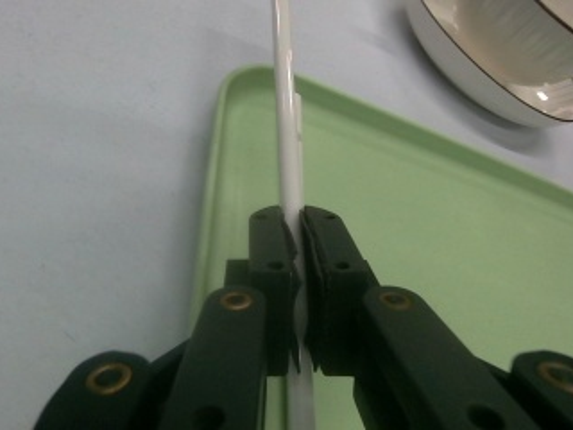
Depth-wise, of the point at column 328, row 131 and the point at column 532, row 51, the nearer is the point at column 328, row 131.
The point at column 532, row 51 lies at a distance from the point at column 491, row 99 of about 3.6 centimetres.
Behind the point at column 169, row 197, at a greater camera distance, sits the point at column 464, row 314, by 4.8 centimetres.
The z-distance from the camera to the point at column 539, row 343 is 20.3 centimetres.
The actual distance between the point at column 169, row 197 and the point at column 273, row 85 is close to 8.4 centimetres.
The depth of the point at column 491, row 99 is 28.2 centimetres.
